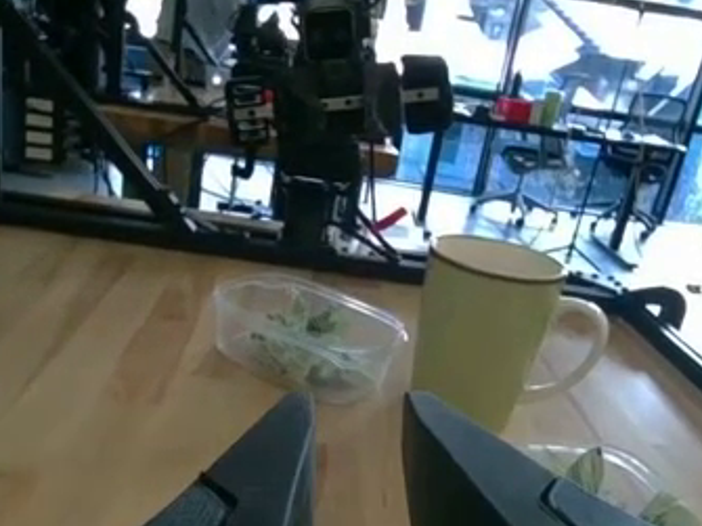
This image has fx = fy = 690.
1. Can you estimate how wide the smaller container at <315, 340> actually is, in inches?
5.5 inches
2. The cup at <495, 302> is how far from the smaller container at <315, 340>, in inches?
5.2 inches
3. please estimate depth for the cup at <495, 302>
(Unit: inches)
17.3 inches
